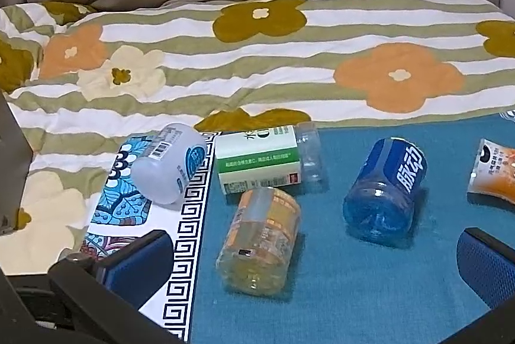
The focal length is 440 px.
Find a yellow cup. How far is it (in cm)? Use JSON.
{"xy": [259, 240], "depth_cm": 35.7}
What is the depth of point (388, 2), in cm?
128.8
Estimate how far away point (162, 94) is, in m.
1.032
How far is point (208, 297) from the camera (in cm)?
38.2
